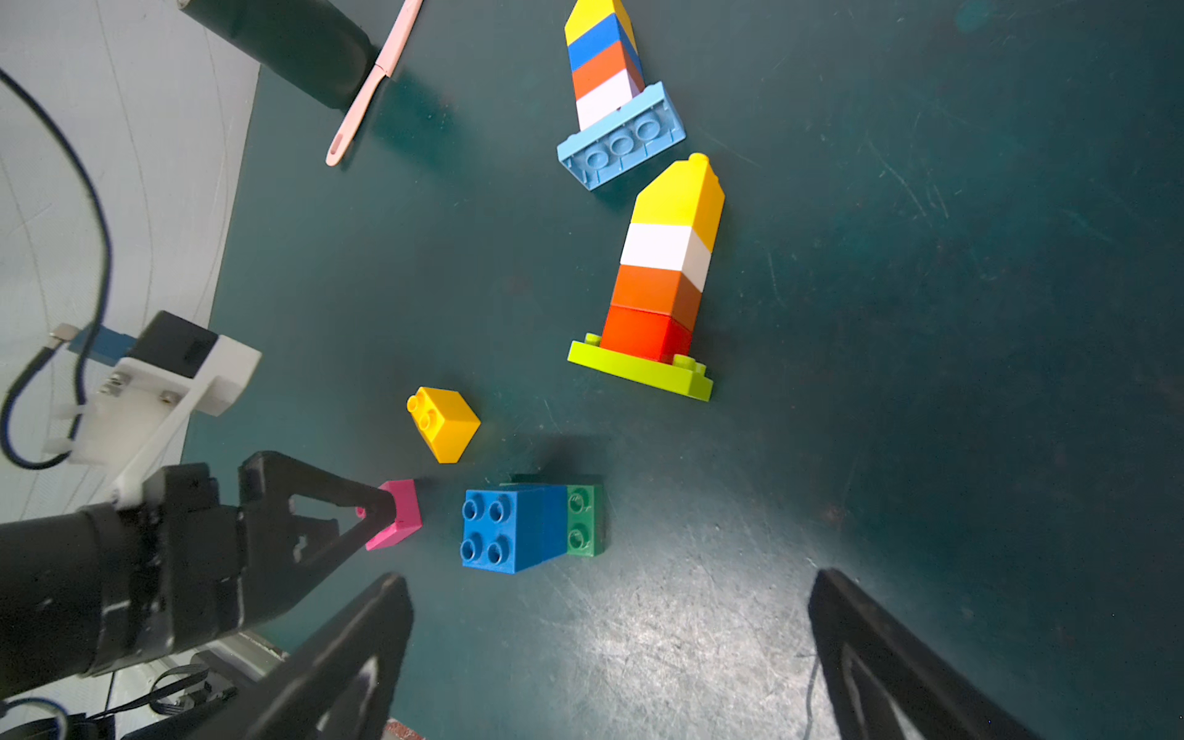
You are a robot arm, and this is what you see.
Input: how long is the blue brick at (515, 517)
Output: 0.049 m.
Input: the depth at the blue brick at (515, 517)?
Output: 0.184 m.
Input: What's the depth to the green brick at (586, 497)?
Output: 0.210 m.
